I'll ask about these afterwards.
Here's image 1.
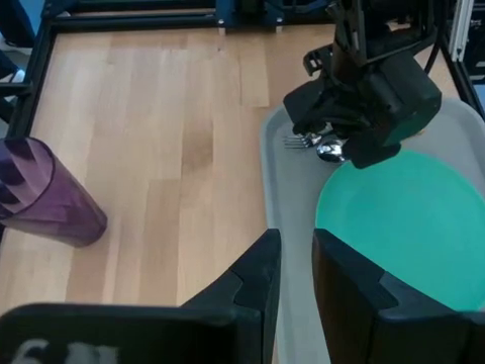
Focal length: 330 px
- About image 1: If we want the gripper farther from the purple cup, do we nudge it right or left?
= right
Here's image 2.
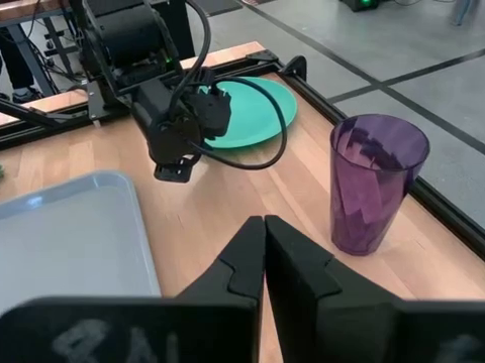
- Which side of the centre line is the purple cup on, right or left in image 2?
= right
